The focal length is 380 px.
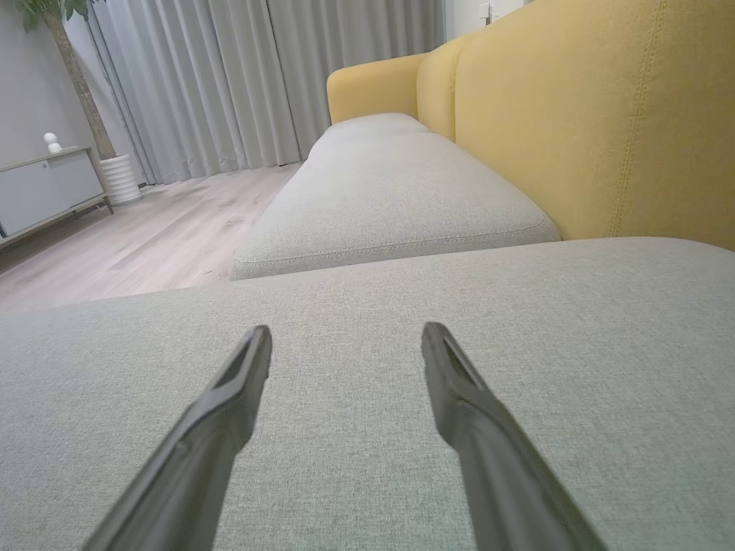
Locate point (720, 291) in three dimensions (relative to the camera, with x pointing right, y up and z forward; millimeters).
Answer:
(285, -13, 314)

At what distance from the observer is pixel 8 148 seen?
2259 mm

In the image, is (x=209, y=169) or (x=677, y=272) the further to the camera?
(x=209, y=169)

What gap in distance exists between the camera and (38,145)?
2.484m

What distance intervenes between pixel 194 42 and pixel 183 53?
13.8 centimetres

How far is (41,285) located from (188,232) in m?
0.722

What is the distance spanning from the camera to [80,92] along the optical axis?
2.768 m

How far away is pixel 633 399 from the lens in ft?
0.712

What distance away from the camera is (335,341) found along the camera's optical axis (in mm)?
288

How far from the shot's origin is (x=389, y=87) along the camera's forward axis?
2.595m

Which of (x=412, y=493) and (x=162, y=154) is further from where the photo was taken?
(x=162, y=154)

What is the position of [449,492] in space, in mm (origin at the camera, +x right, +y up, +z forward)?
(40, -105, 177)

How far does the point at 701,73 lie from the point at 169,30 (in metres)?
3.888

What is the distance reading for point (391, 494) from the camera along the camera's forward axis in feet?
0.583

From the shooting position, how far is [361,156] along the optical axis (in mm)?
1119

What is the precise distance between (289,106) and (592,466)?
375.8cm

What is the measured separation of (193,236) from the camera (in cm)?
193.7

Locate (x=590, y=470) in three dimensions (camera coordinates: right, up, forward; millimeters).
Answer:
(109, -95, 181)

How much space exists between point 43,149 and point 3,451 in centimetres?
323.0

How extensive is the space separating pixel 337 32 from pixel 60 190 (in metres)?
2.452

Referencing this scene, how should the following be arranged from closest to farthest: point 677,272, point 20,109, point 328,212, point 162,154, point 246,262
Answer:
point 677,272 → point 246,262 → point 328,212 → point 20,109 → point 162,154

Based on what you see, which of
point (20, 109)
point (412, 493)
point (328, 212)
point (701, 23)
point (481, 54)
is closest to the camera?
point (412, 493)

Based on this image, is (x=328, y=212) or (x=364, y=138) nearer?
(x=328, y=212)
